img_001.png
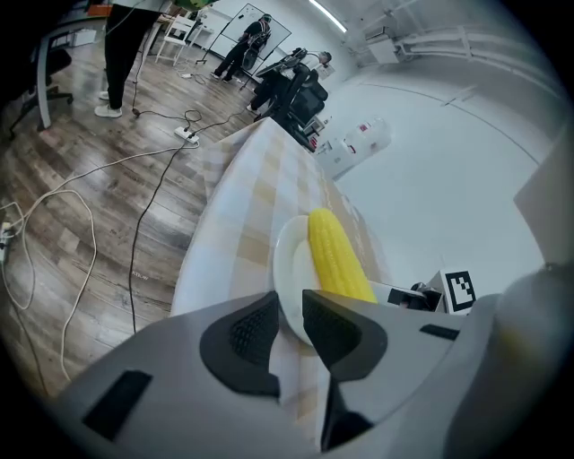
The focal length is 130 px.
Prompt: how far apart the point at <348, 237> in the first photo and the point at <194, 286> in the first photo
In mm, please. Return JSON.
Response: {"result_mm": 305}

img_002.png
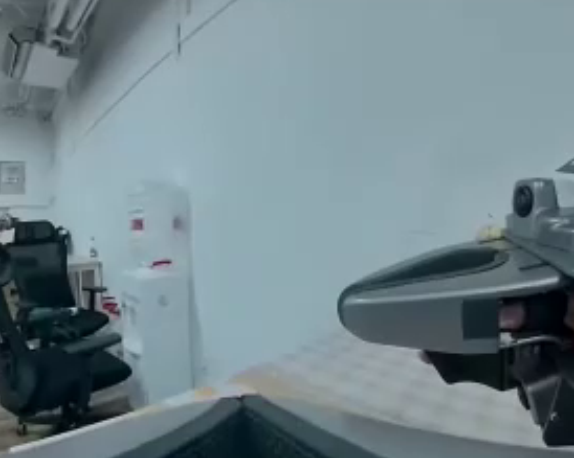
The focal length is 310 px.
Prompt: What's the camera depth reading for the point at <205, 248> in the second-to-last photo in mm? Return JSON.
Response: {"result_mm": 85}

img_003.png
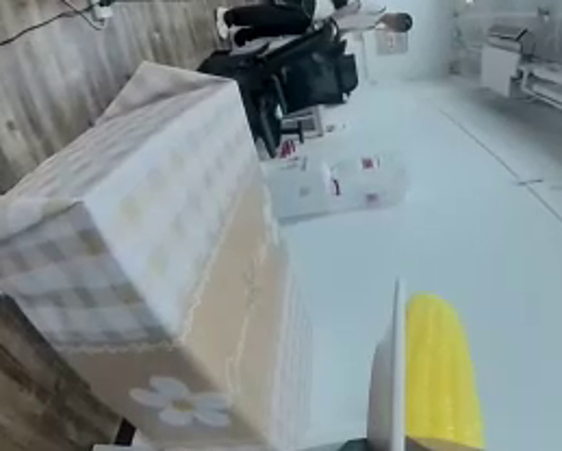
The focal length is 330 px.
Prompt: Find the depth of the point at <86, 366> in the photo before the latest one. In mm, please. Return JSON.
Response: {"result_mm": 1024}

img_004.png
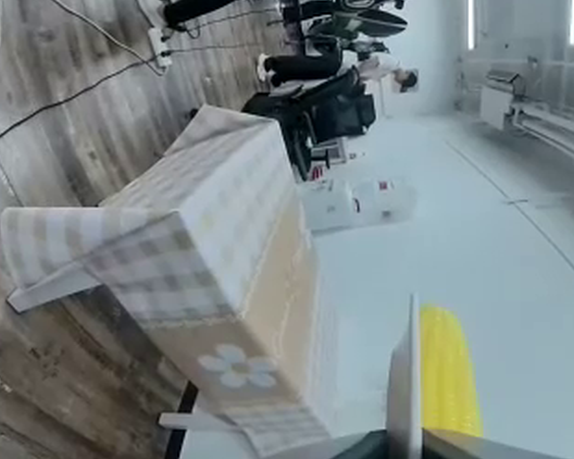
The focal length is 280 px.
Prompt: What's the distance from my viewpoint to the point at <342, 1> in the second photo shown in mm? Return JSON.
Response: {"result_mm": 956}

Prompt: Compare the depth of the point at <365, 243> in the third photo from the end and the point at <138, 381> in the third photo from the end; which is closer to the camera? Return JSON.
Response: {"result": "point at <365, 243> in the third photo from the end"}

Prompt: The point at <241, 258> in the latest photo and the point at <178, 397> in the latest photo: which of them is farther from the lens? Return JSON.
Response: {"result": "point at <178, 397> in the latest photo"}

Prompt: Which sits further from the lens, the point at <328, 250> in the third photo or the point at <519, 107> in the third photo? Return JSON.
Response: {"result": "point at <519, 107> in the third photo"}

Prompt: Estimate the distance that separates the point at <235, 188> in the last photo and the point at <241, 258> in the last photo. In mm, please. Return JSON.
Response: {"result_mm": 136}

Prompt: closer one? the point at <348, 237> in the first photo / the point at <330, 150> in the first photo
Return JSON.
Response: {"result": "point at <348, 237> in the first photo"}

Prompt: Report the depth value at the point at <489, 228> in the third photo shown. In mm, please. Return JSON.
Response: {"result_mm": 1475}

